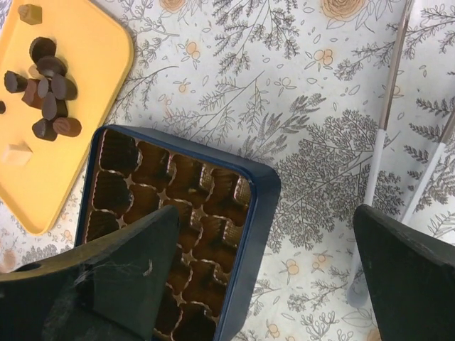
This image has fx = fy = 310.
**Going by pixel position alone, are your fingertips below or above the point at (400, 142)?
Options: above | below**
below

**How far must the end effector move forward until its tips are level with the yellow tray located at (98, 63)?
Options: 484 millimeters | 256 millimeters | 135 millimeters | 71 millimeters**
256 millimeters

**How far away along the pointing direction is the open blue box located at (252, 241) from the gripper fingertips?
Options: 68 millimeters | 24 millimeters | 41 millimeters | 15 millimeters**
41 millimeters

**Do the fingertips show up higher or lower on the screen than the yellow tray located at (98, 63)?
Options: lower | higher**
lower

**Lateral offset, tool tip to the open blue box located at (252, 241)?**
left 12 millimeters

